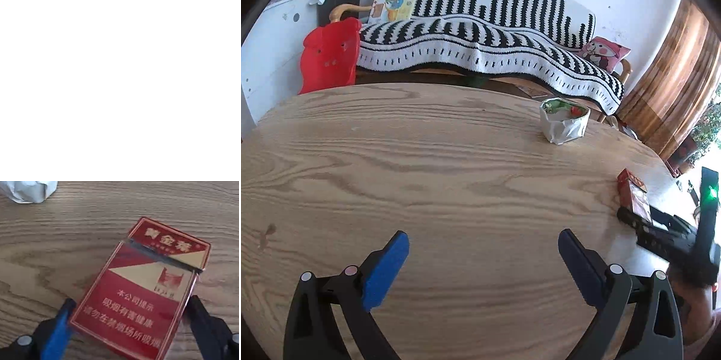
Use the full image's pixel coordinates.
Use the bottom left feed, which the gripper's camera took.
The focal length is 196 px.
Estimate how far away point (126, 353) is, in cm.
8.9
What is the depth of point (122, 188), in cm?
19.9
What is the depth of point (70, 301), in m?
0.108
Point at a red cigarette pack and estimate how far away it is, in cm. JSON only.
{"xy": [140, 296], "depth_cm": 10.6}
